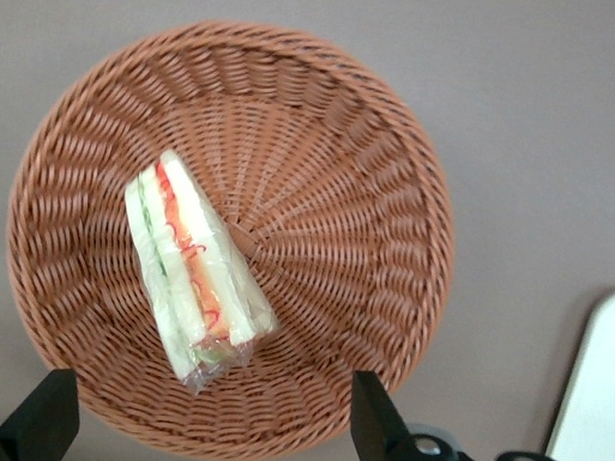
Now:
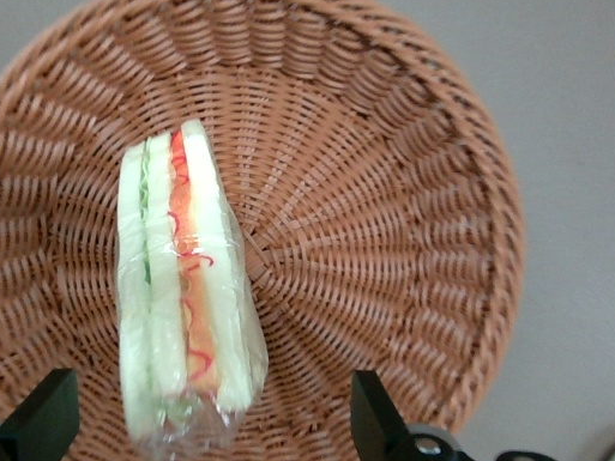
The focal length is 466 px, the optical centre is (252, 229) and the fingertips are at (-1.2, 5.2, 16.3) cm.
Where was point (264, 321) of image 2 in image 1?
[268, 286]
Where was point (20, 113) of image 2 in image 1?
[43, 183]
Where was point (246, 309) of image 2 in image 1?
[243, 277]
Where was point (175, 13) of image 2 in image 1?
[131, 78]
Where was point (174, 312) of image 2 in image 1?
[185, 288]
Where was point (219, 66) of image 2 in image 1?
[176, 103]
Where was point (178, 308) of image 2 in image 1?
[188, 285]
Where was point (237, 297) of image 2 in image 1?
[229, 267]
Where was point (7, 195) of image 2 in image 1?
[50, 246]
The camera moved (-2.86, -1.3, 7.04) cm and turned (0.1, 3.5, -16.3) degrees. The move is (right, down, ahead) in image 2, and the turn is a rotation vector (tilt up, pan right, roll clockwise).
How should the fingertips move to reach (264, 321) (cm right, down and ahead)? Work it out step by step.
Match in image 1: (268, 286)
Lens distortion: small
Corrected for the turn = (268, 286) rotated by (-0.1, -3.5, 16.3) degrees = (223, 285)
Shift in x = 223 - 264 = -41 px
Pixels from centre = 223 - 252 = -29 px
Depth = (focal length × move right - pixels from centre × move ahead) / shift = (466 × (-2.86) - (-29) × 7.04) / (-41) = (-1332.76 - (-204.16)) / (-41) = -1128.6 / (-41) = 27.5 cm
Right of the camera = (x - centre x) × depth / focal length = (264 - 252) × 27.5 / 466 = 0.7 cm
Down from the camera = (y - centre y) × depth / focal length = (321 - 229) × 27.5 / 466 = 5.4 cm
Offset = (right, down, depth) - fingertips = (0.7, 5.4, 27.5) - (-1.2, 5.2, 16.3) = (1.9, 0.2, 11.2) cm
If I closed now, would that point be between the fingertips? no
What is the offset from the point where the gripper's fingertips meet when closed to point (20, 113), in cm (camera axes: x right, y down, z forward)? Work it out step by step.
Match in image 1: (43, 183)
Lens distortion: small
Corrected for the turn = (43, 183) rotated by (-0.1, -3.5, 16.3) degrees = (30, 120)
Shift in x = 30 - 20 = 10 px
Pixels from centre = 30 - 252 = -222 px
Depth = (focal length × move right - pixels from centre × move ahead) / shift = (466 × (-2.86) - (-222) × 7.04) / 10 = (-1332.76 - (-1562.88)) / 10 = 230.12 / 10 = 23.0 cm
Right of the camera = (x - centre x) × depth / focal length = (20 - 252) × 23.0 / 466 = -11.5 cm
Down from the camera = (y - centre y) × depth / focal length = (113 - 229) × 23.0 / 466 = -5.7 cm
Offset = (right, down, depth) - fingertips = (-11.5, -5.7, 23.0) - (-1.2, 5.2, 16.3) = (-10.3, -10.9, 6.7) cm
If I closed now, would that point be between the fingertips? no
